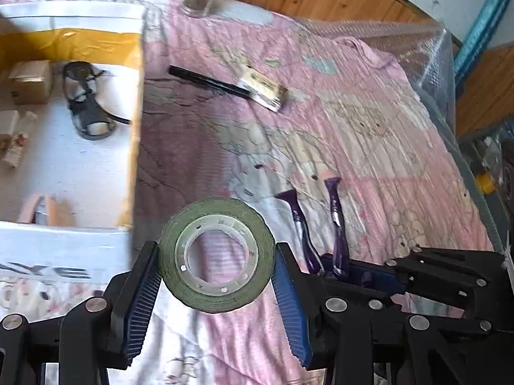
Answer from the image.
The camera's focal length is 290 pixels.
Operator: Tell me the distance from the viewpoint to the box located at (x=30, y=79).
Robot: 30.4 centimetres from the camera.
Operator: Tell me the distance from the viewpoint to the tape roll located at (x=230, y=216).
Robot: 12.0 centimetres from the camera.
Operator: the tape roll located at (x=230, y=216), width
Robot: Somewhere near 4.7 centimetres.
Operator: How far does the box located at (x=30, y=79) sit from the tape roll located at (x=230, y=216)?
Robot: It comes to 33.4 centimetres.
